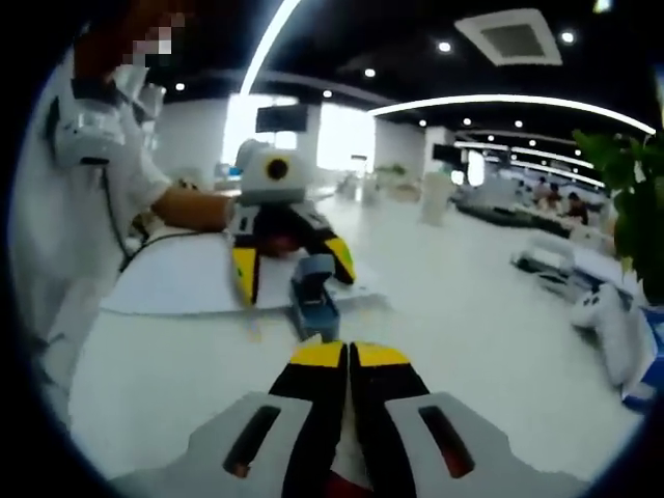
- How far from the camera would you say the surface at column 451, row 89 is?
(A) 16799 mm (B) 5663 mm (C) 9754 mm (D) 3288 mm
- D
- Which one is less deep in the scene, the blue punch at column 313, row 296 or the surface at column 186, row 279?
(A) the surface at column 186, row 279 (B) the blue punch at column 313, row 296
- B
- Now determine: the surface at column 210, row 236 or the surface at column 451, row 221, which is farther from the camera?
(A) the surface at column 210, row 236 (B) the surface at column 451, row 221
- B
- Please report the distance between the lens and the surface at column 384, row 74.
(A) 979 mm (B) 3328 mm (C) 531 mm (D) 1805 mm
- B
- Are the camera and the surface at column 325, row 125 separated by more than 9000 mm?
(A) Yes (B) No
- B
- Is it more than 190 mm from the camera to the surface at column 377, row 356?
(A) Yes (B) No
- B
